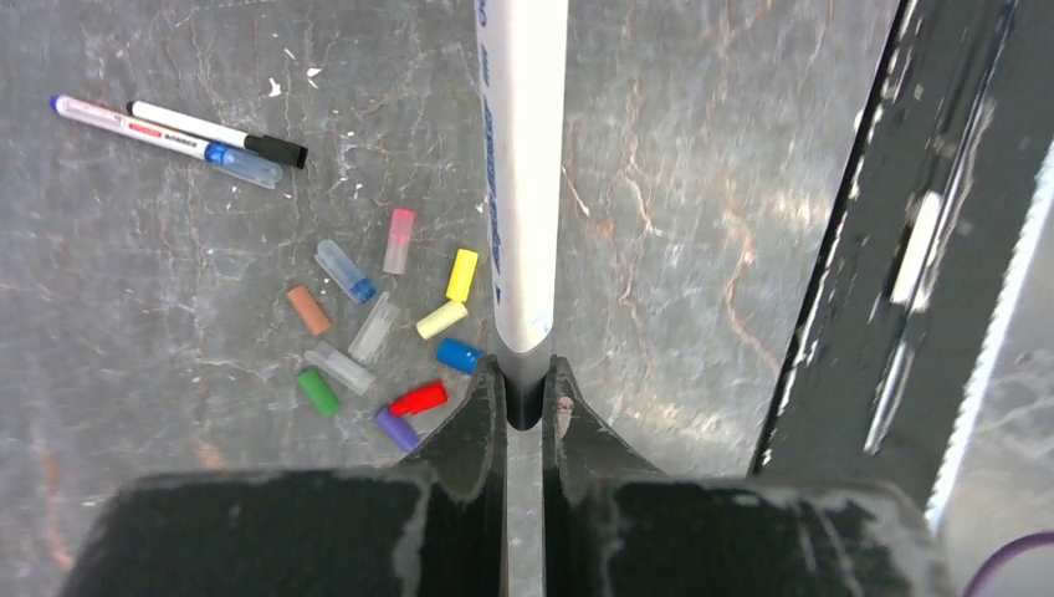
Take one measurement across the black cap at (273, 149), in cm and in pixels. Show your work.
Physical size ~ 3.6 cm
Opposite edges: (245, 142), (305, 158)
Size in the image = sqrt((305 - 245)**2 + (158 - 142)**2) = 62 px
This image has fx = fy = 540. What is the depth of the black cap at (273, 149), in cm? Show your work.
Distance from the camera = focal length * physical size / size in the image = 540 * 3.6 / 62 = 31.4 cm
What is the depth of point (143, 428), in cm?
33.2
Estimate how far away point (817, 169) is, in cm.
33.4
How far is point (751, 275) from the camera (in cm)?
33.7
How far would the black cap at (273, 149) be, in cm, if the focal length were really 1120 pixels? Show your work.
Distance from the camera = focal length * physical size / size in the image = 1120 * 3.6 / 62 = 65.0 cm
